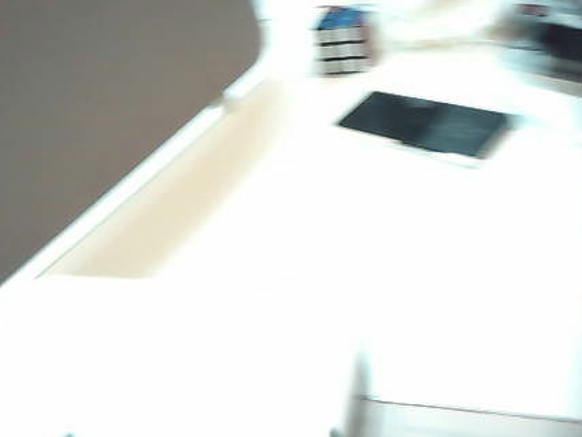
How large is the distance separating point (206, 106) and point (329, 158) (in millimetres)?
150

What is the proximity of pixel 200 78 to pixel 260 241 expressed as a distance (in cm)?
20.9

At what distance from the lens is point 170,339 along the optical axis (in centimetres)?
25.0

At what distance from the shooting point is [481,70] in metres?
0.658

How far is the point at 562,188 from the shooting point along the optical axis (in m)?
0.498

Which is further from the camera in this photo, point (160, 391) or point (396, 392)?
point (396, 392)

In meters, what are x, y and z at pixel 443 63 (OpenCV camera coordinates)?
(0.166, -0.169, 0.686)

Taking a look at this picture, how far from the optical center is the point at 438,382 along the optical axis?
1.278 feet

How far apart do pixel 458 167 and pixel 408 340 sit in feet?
0.622

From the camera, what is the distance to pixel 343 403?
212 millimetres

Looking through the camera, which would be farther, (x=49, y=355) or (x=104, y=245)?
(x=104, y=245)

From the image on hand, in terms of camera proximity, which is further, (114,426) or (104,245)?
(104,245)

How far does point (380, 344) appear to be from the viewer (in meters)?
0.420

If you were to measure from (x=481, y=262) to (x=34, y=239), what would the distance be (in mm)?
363

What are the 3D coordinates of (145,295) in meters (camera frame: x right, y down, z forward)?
(-0.064, 0.034, 0.273)

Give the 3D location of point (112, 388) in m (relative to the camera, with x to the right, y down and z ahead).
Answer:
(-0.068, 0.065, 0.237)

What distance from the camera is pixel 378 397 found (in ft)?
1.280

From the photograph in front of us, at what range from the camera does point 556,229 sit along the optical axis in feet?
1.532

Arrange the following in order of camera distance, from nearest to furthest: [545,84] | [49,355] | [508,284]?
[49,355], [508,284], [545,84]

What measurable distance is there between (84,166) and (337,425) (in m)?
0.409

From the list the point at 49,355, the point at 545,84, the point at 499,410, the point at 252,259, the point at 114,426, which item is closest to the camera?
the point at 114,426

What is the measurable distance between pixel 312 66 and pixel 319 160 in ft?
0.665

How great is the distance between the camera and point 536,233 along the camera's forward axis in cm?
46.8
